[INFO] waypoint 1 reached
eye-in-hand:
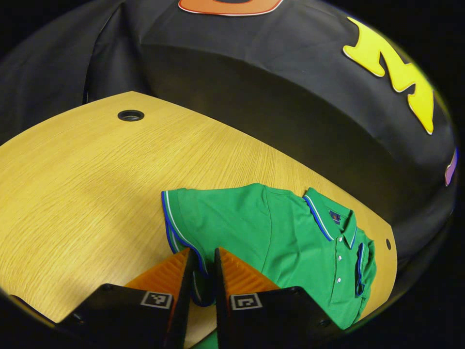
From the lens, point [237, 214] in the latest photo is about 17.6 centimetres away.
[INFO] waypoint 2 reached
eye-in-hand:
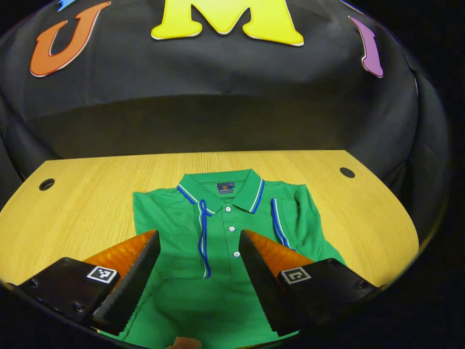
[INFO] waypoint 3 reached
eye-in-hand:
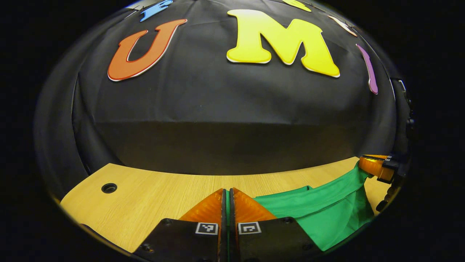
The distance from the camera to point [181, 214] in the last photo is 14.2 centimetres.
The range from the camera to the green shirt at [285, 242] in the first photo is 16.7 centimetres.
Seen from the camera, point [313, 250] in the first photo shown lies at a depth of 16.7 centimetres.
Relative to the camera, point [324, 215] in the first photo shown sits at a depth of 22.4 centimetres.
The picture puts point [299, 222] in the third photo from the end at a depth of 19.8 centimetres.
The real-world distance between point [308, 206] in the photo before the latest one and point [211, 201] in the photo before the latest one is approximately 19.3 centimetres.
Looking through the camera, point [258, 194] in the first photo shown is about 21.0 centimetres away.
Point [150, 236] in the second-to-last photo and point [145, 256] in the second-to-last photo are 3.3 centimetres apart.
